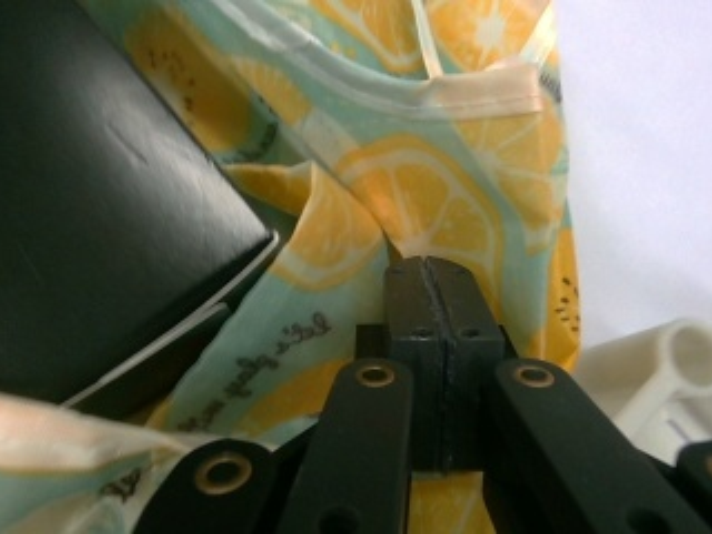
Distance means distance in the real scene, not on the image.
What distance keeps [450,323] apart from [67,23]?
0.088 metres

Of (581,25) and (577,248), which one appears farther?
(581,25)

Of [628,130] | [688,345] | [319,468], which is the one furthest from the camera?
[628,130]

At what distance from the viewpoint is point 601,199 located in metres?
0.148

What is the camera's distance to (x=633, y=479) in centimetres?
4.9

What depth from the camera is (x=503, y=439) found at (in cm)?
6.4

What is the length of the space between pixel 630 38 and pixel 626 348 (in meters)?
0.134

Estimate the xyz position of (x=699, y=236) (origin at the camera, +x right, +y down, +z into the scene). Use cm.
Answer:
(11.0, -1.0, 14.7)

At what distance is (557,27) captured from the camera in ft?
0.553

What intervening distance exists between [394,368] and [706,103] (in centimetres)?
16.9

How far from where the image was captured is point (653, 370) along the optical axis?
95 millimetres

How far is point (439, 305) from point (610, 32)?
0.488 feet

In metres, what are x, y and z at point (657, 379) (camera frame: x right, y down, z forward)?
(0.060, 0.022, 0.093)

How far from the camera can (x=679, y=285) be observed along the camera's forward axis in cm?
14.1

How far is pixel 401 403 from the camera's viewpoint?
6.3 centimetres

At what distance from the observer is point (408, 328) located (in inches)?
3.09

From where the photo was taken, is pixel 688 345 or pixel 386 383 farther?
pixel 688 345
